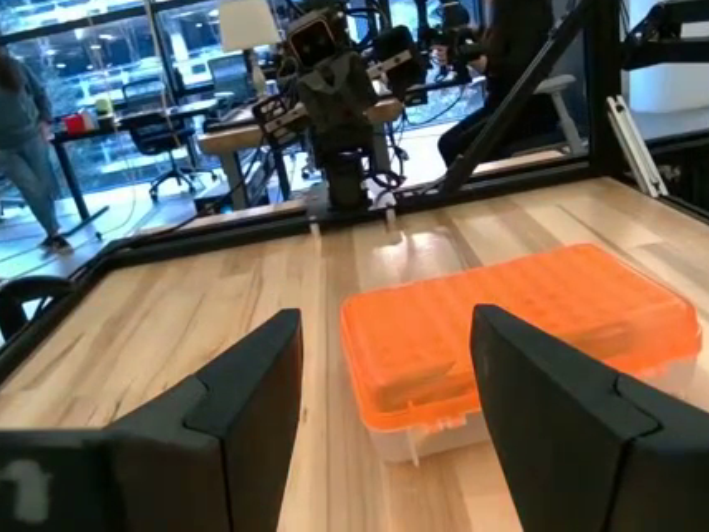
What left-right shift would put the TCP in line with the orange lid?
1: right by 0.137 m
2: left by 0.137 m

1: right by 0.137 m

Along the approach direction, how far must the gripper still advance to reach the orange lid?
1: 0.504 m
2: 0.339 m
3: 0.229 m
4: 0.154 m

3: 0.229 m

